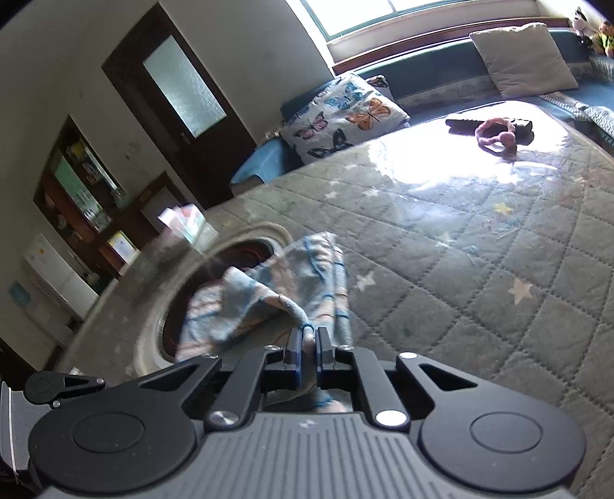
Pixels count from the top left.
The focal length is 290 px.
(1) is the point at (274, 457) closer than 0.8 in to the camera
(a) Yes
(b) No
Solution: b
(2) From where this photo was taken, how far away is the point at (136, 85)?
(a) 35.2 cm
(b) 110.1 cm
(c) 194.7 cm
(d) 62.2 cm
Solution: c
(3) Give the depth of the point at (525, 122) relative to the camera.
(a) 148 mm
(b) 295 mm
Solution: b
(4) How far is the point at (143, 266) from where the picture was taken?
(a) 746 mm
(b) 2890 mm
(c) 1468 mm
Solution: a
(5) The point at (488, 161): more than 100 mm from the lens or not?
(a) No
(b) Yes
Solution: b
